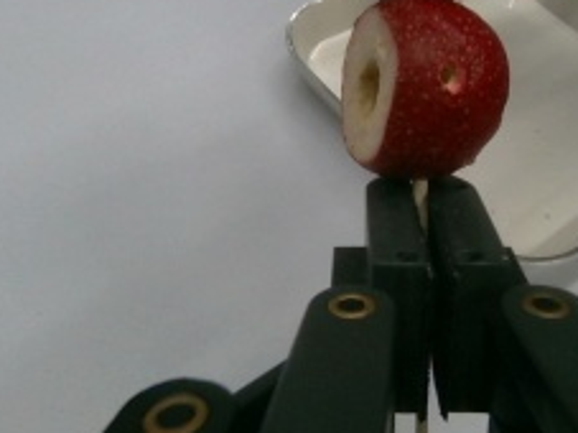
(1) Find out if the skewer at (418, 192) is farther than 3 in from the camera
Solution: yes
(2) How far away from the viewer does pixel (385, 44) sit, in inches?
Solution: 3.5 in
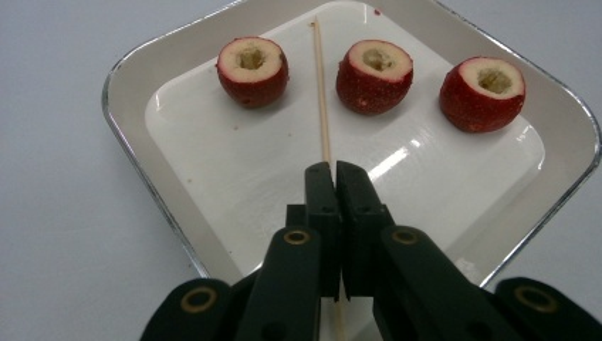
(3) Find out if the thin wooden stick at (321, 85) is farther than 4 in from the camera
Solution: yes
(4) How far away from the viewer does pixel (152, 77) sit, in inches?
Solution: 5.3 in
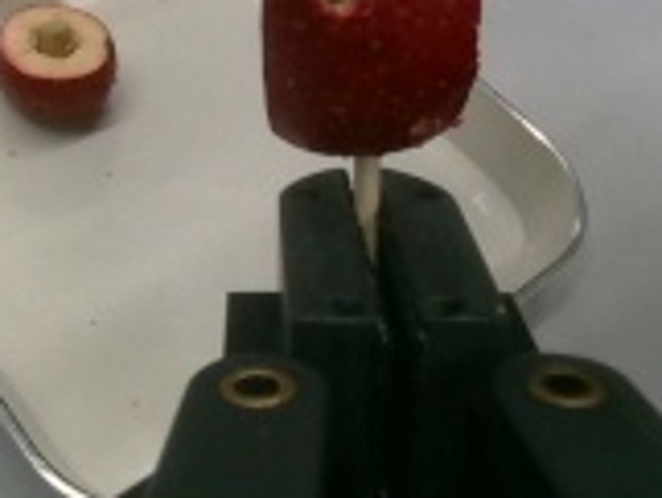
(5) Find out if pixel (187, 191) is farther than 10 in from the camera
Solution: no
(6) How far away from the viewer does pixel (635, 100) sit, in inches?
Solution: 11.3 in
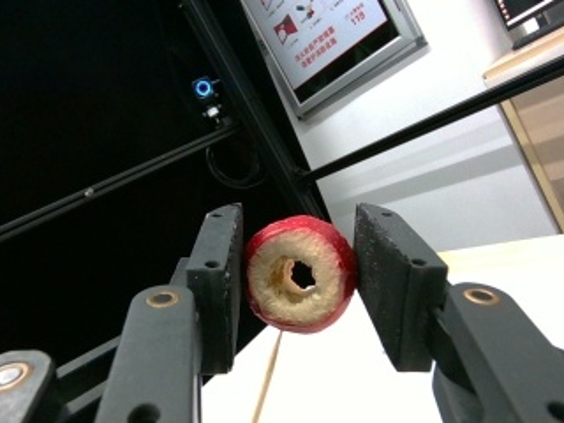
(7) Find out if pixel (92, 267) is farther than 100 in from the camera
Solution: no
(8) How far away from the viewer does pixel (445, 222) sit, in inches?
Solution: 62.4 in
